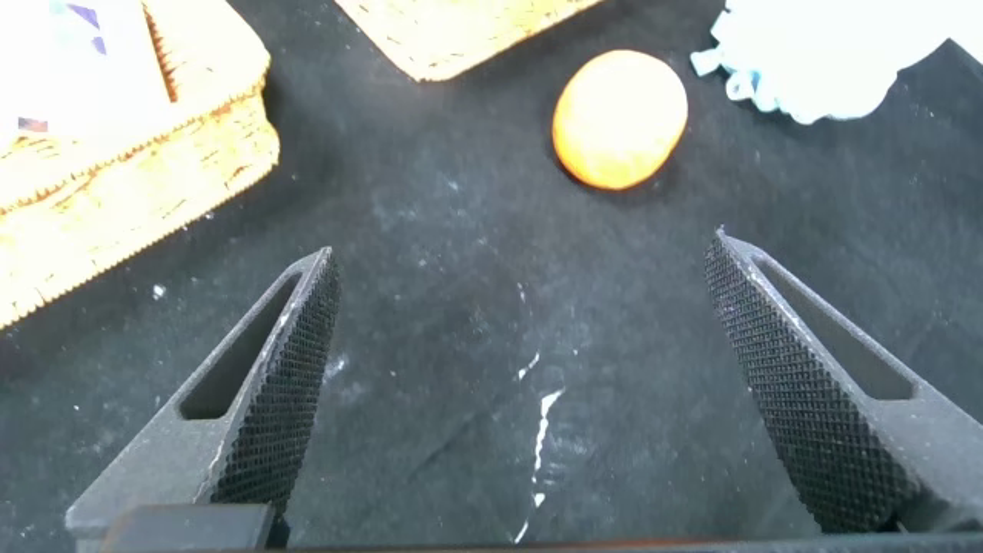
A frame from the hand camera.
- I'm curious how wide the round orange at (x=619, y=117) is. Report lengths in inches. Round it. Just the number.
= 3
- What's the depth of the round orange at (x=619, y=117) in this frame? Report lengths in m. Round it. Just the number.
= 0.27
